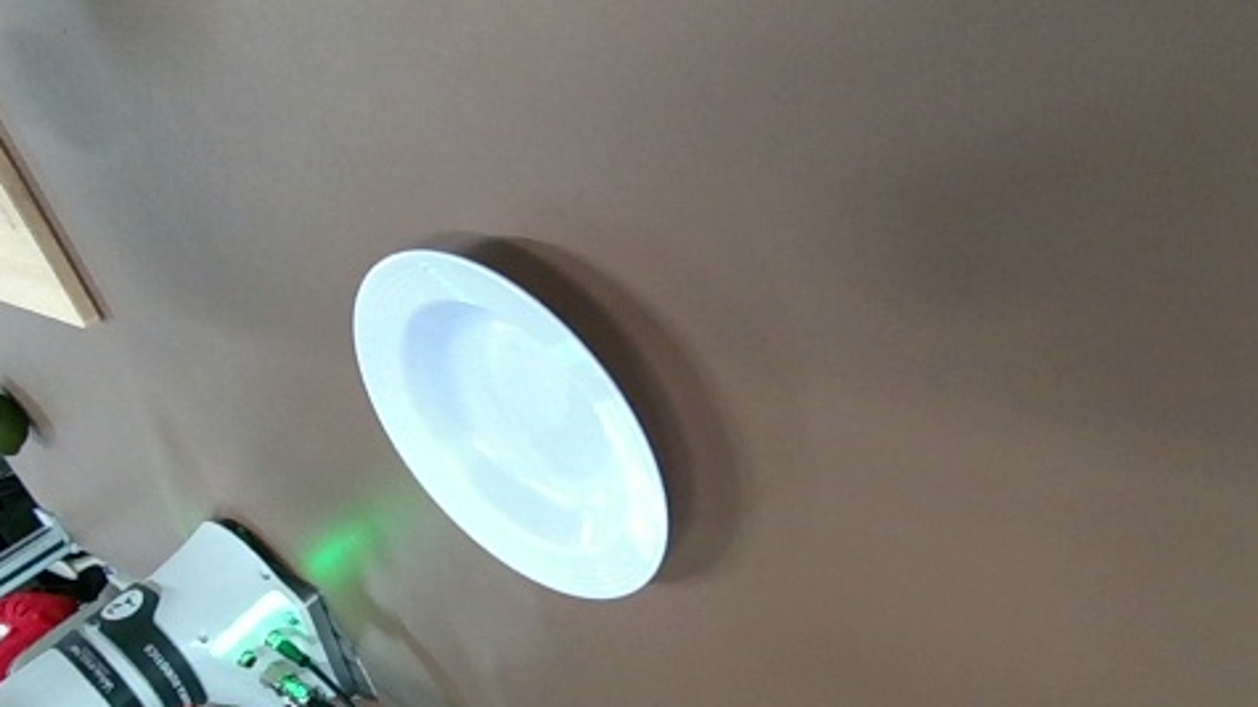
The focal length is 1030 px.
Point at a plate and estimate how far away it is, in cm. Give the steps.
Location: (499, 406)
Edge pixels: (366, 280), (655, 568)
Size in pixels = √((655 − 366)² + (568 − 280)²) = 408 px
True size ≈ 21.4 cm
Distance from the camera = focal length × true size / size in pixels = 1030 × 21.4 / 408 = 54.0 cm
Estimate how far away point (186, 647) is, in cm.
92.7
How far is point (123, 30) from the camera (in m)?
0.61
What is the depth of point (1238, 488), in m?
0.36
